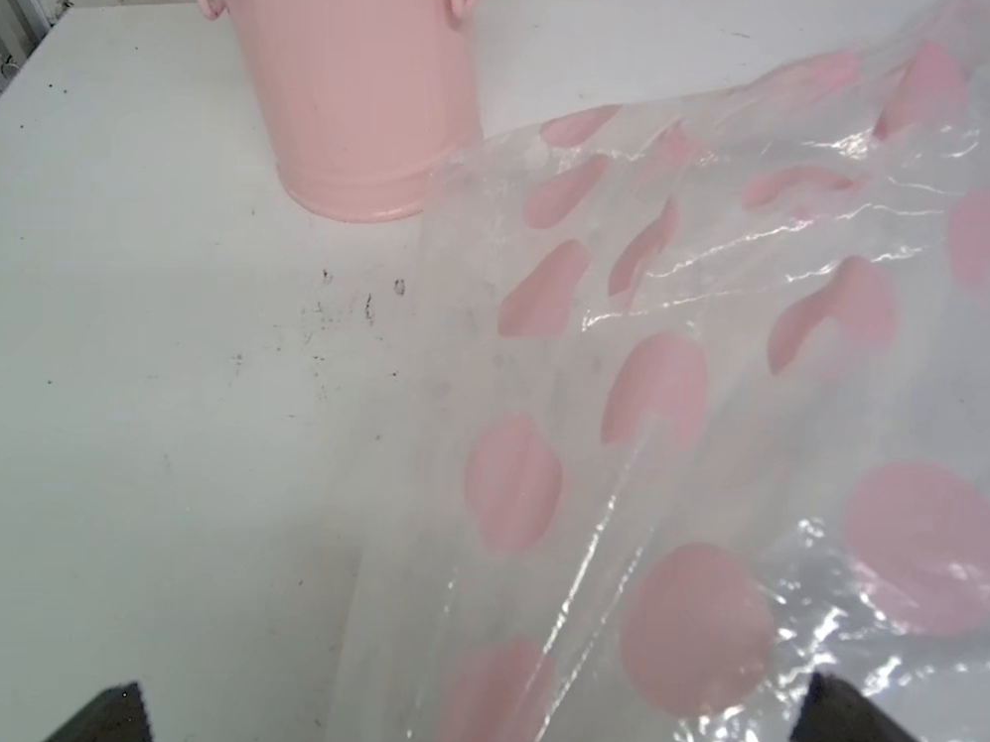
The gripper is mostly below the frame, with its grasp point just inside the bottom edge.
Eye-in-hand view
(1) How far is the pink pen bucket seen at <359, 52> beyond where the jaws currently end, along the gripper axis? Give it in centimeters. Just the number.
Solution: 17.0
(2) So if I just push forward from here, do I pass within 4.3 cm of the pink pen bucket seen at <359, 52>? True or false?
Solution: false
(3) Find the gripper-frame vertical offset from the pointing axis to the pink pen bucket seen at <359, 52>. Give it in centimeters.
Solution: up: 6.8
